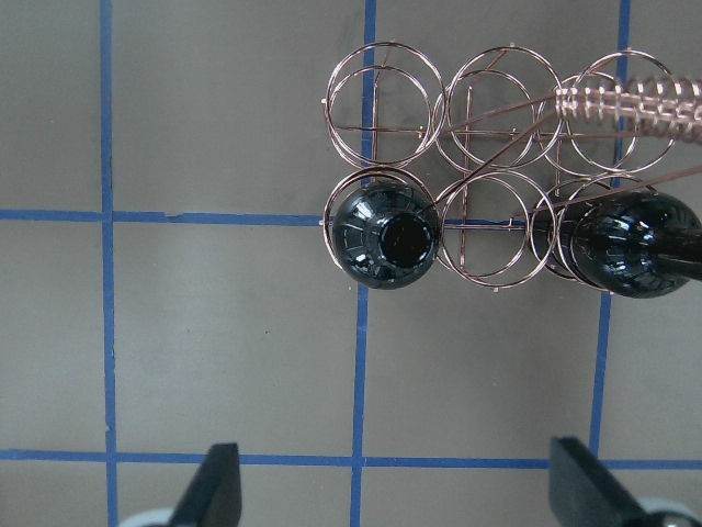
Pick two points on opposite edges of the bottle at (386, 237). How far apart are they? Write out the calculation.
True span ≈ 6.9 cm
Edges: (386, 181), (386, 288)
Span in the image = 288 − 181 = 107 px
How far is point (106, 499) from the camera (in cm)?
50.6
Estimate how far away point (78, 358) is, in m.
0.491
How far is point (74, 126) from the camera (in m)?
0.469
